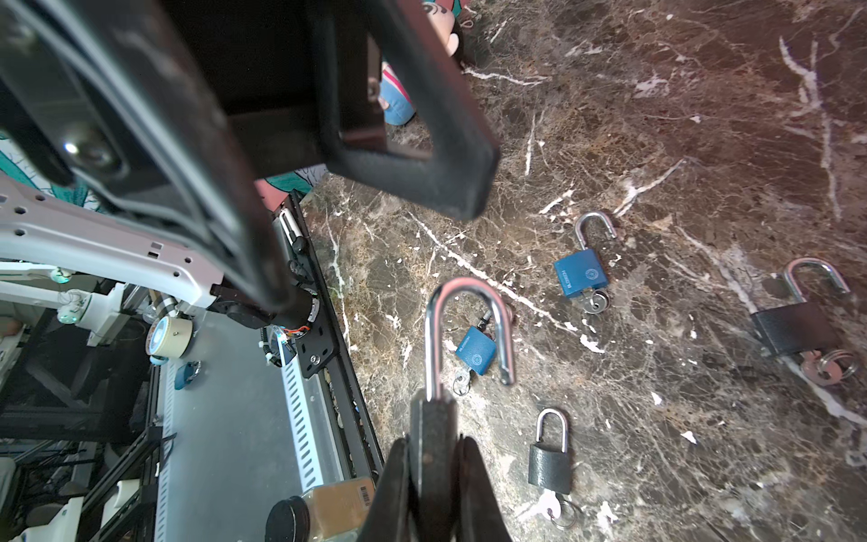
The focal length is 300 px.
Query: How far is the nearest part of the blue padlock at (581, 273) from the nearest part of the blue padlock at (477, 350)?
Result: About 80 millimetres
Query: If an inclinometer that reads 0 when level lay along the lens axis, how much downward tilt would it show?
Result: About 51°
